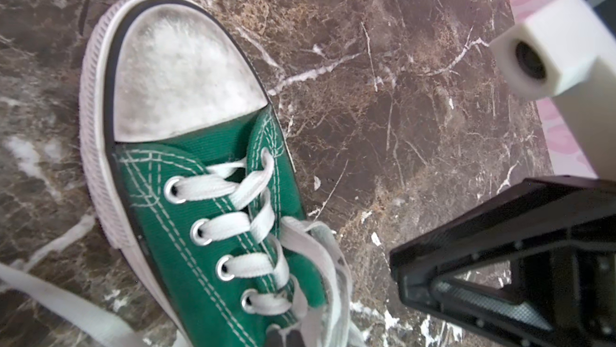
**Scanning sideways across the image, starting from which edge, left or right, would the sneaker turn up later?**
right

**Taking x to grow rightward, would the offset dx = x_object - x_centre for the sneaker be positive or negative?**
negative

